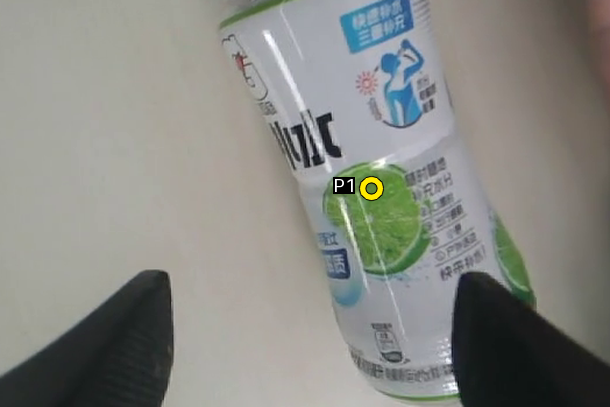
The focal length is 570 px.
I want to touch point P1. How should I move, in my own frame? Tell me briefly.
Travel 1.8 cm right, 0.3 cm up and 5.9 cm forward.

